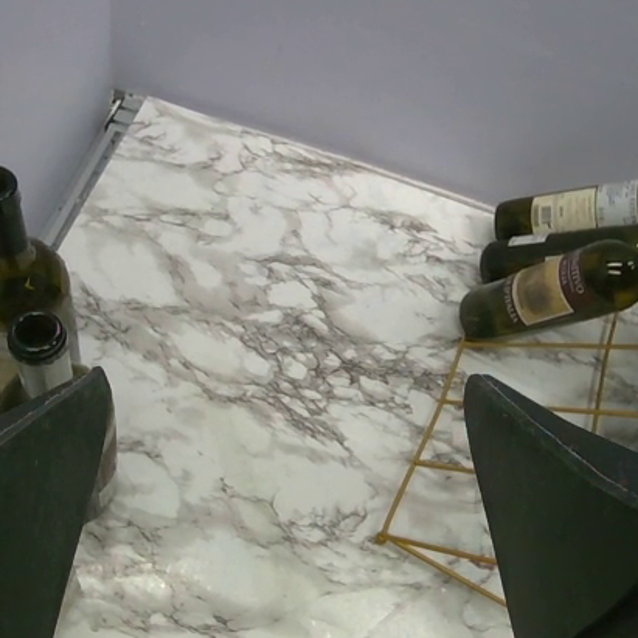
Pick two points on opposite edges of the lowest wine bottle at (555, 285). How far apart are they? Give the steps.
Actual size ≈ 7.0 cm
Edge pixels: (548, 260), (566, 323)
Size in pixels = √((566 − 548)² + (323 − 260)²) = 66 px
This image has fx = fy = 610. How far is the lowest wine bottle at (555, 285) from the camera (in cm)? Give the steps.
Depth = focal length × actual size / size in pixels = 610 × 7.0 / 66 = 64.7 cm
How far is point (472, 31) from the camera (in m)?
0.704
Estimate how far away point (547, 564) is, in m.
0.098
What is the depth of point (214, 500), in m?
0.575
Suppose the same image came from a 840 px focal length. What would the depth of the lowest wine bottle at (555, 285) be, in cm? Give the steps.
Depth = focal length × actual size / size in pixels = 840 × 7.0 / 66 = 89.1 cm
